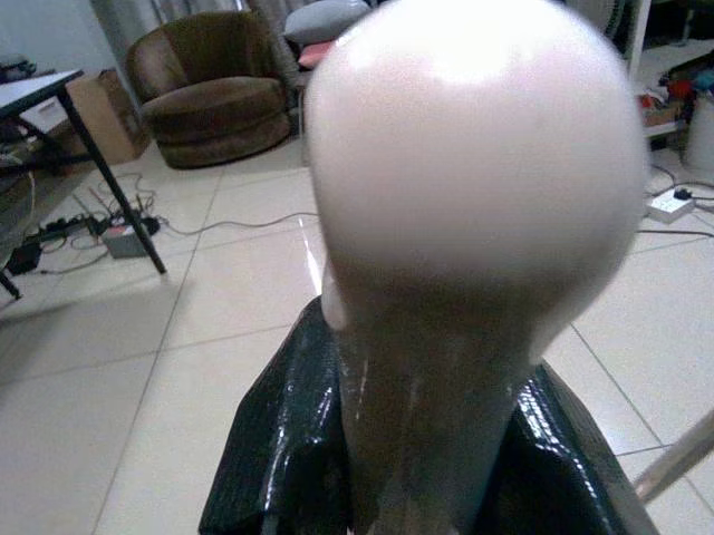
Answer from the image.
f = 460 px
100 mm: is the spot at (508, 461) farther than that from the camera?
nope
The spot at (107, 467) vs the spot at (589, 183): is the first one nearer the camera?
nope
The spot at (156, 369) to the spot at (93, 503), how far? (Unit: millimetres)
320 mm
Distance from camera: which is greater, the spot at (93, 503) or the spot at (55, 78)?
the spot at (55, 78)
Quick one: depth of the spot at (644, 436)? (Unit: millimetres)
805 mm
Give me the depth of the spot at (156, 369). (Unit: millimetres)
1117 mm
